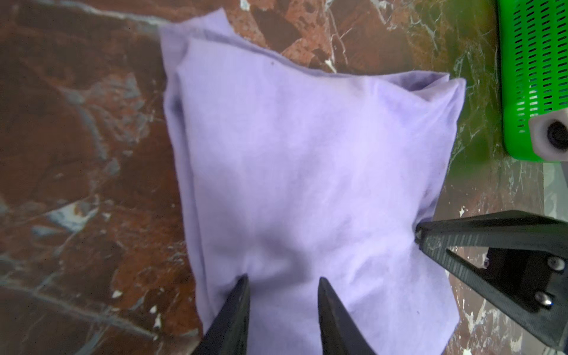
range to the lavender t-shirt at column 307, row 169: 101 mm
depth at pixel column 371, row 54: 157 mm
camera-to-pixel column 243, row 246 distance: 95 mm
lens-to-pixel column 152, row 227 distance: 86 mm
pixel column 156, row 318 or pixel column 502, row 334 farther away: Pixel column 502, row 334
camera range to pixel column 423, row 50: 197 mm
